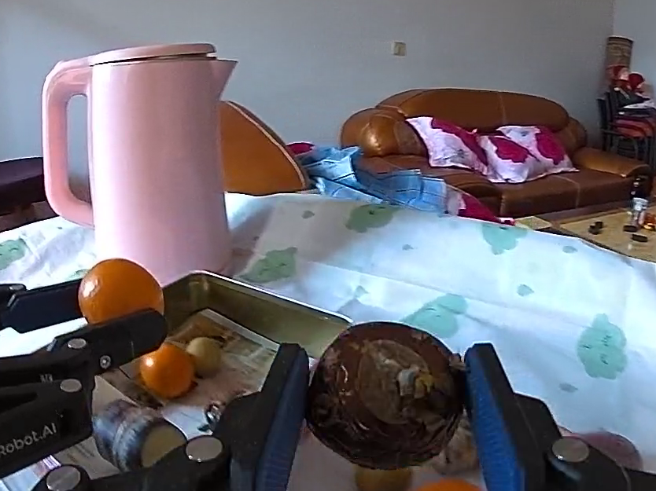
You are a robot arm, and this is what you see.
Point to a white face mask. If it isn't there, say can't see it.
can't see it
Locate a dark brown round fruit and estimate the distance from the camera (inches). If it isn't there, say can't see it.
(385, 394), 4.2 in
Where in the image can you see a small yellowish fruit? If it isn't there, say can't see it.
(204, 356)
